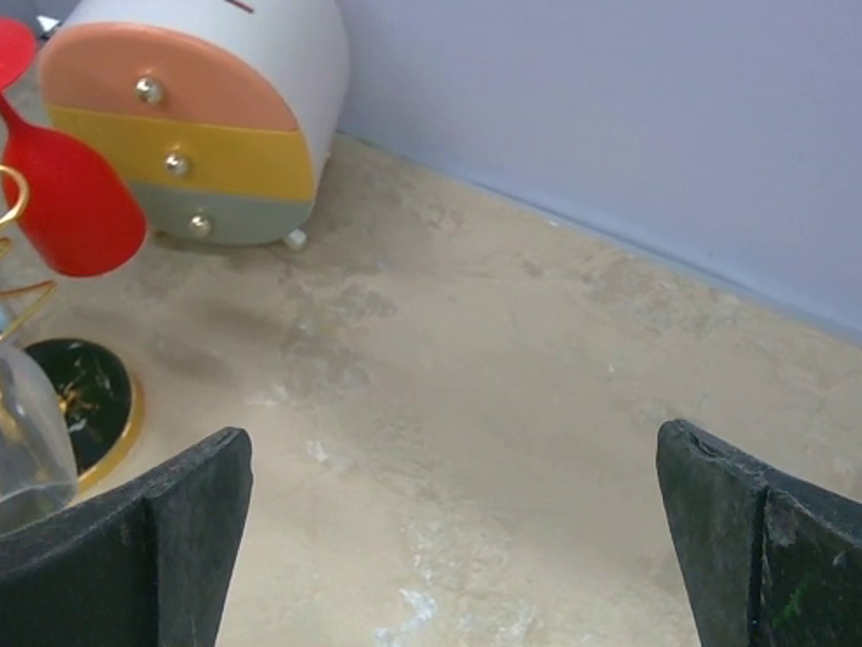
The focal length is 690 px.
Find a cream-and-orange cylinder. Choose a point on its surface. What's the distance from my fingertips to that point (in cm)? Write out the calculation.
Where the fingertips would meet: pixel (452, 430), depth: about 15.0 cm
Cream-and-orange cylinder: pixel (198, 63), depth: about 51.4 cm
Forward = object depth - fingertip depth = 51.4 - 15.0 = 36.4 cm
Right of the fingertips: about -19.5 cm
Down from the fingertips: about -23.7 cm
Distance = sqrt(forward^2 + right^2 + down^2) = sqrt(36.4^2 + (-19.5)^2 + (-23.7)^2) = 47.6 cm
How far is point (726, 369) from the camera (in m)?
0.67
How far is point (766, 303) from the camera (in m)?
0.71
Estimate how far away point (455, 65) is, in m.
0.69
